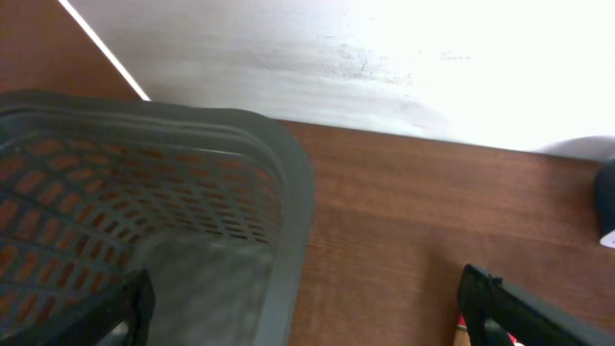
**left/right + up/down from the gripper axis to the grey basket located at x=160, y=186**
Left 0.155 m, down 0.084 m.

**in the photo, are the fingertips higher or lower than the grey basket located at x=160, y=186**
Lower.

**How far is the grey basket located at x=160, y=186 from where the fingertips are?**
Approximately 0.279 m.

